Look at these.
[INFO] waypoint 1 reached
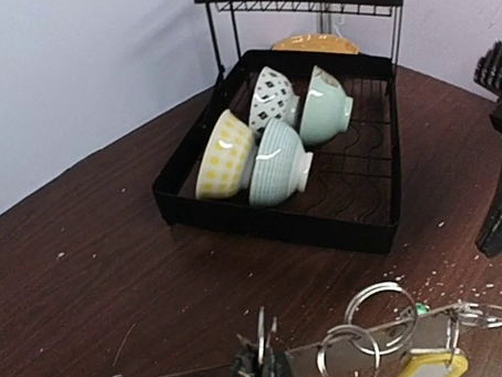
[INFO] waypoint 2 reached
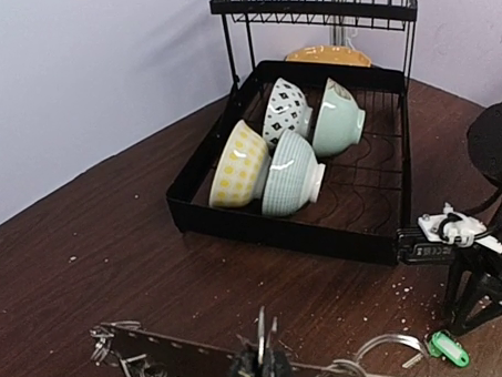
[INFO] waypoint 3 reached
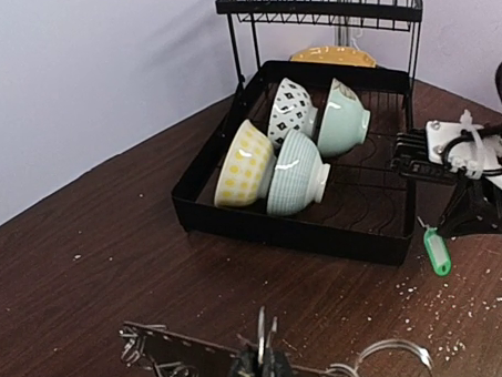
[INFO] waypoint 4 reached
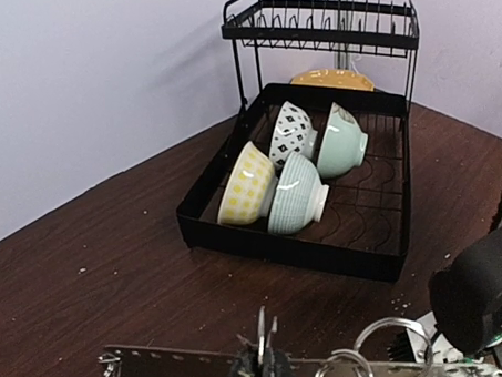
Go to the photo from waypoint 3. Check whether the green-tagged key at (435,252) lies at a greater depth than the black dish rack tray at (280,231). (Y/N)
N
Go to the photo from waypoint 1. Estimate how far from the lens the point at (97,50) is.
About 55 centimetres from the camera.
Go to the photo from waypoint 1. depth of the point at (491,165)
Approximately 49 centimetres.
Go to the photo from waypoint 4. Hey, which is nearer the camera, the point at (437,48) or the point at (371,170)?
The nearer one is the point at (371,170).
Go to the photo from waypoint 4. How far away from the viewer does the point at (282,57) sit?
Roughly 82 centimetres.
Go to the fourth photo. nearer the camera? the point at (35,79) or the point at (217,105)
That would be the point at (35,79).
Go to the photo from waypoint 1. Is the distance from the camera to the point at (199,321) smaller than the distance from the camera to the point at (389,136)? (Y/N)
Y
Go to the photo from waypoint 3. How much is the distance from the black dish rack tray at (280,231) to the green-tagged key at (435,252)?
The distance is about 17 centimetres.
